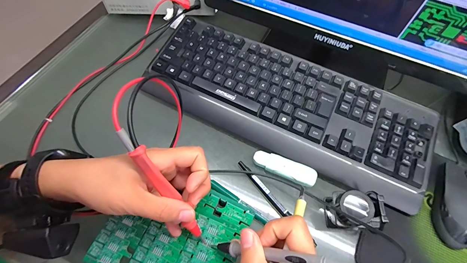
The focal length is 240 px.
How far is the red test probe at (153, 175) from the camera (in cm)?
21.1
